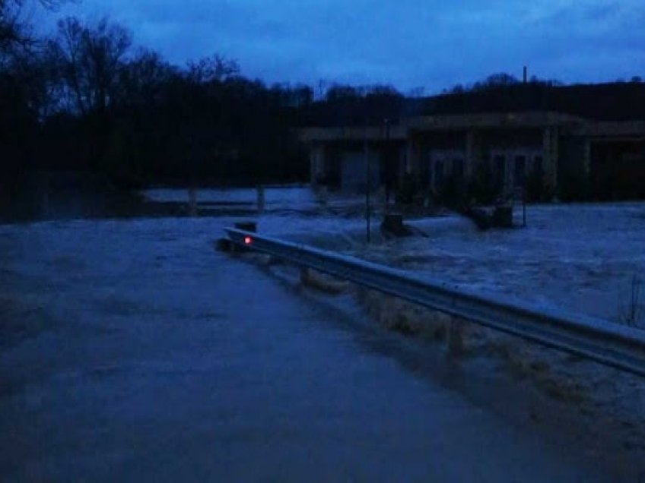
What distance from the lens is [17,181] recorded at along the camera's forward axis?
51344 mm

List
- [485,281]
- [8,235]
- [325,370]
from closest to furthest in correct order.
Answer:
[325,370]
[485,281]
[8,235]

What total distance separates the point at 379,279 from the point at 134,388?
166 inches

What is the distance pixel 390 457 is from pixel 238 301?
316 inches

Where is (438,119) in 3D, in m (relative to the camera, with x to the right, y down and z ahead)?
(6.25, -6.58, 67.06)

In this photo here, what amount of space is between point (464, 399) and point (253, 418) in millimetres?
1659

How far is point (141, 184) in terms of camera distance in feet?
228

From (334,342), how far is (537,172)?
143ft

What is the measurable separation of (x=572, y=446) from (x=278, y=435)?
1.86 metres

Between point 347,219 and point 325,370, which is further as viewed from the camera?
point 347,219

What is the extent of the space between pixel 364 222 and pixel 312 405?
23.1 metres

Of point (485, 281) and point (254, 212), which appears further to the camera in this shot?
point (254, 212)

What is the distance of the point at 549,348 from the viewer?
9781mm

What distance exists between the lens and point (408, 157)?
69.9 meters

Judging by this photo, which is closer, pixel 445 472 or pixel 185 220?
pixel 445 472

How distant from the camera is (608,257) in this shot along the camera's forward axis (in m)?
22.5

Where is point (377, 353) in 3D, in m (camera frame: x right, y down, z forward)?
(0.50, 1.01, 11.20)

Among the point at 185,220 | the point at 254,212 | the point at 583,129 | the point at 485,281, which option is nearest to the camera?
the point at 485,281

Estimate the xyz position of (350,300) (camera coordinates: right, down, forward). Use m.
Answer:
(0.34, 0.71, 15.09)

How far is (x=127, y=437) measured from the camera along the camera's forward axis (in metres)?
7.97

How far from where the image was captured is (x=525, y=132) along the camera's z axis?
207 ft

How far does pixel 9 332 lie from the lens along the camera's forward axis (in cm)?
1280

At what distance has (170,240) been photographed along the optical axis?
26.0m
